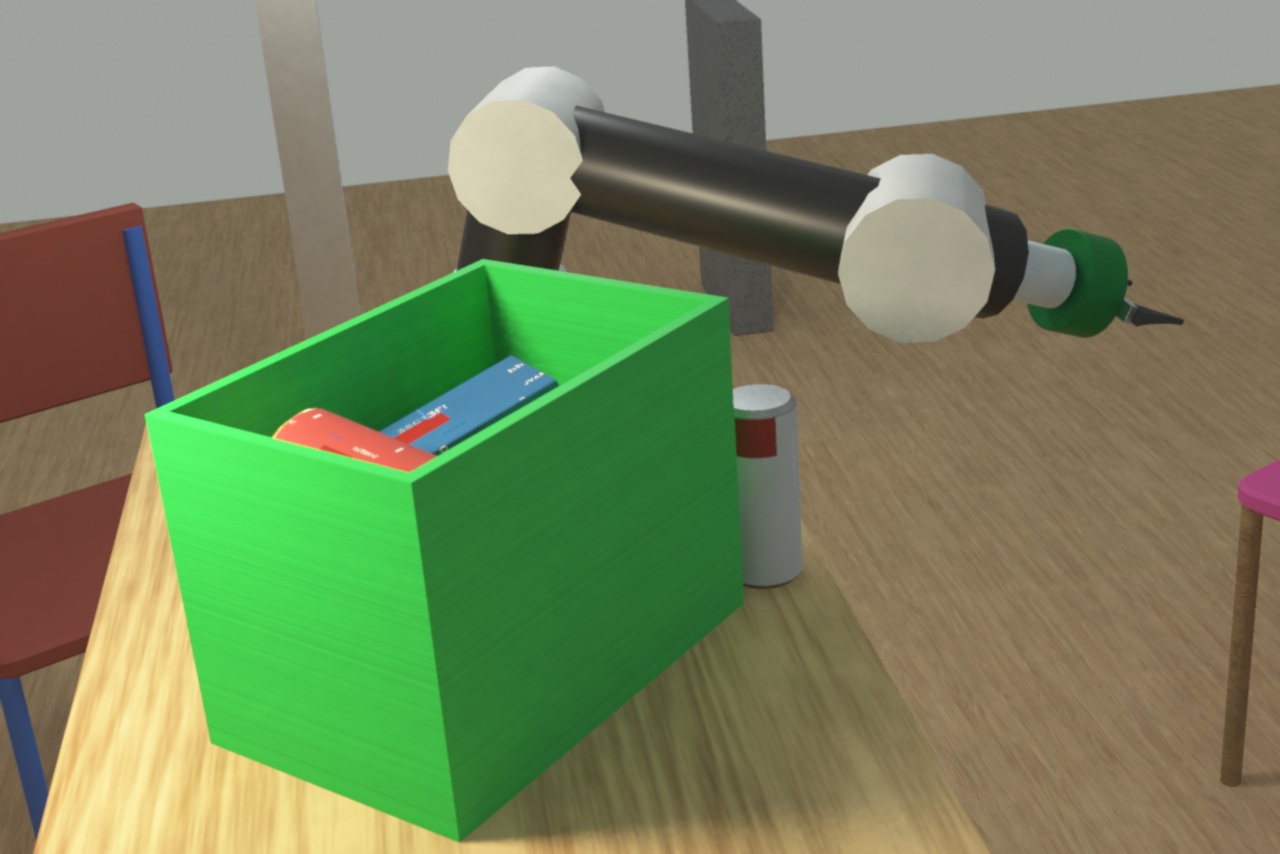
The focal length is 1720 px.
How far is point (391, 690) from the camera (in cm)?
93.3
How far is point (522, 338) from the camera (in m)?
1.186
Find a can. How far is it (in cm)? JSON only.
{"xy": [768, 485], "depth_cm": 115.2}
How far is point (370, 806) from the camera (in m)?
0.985
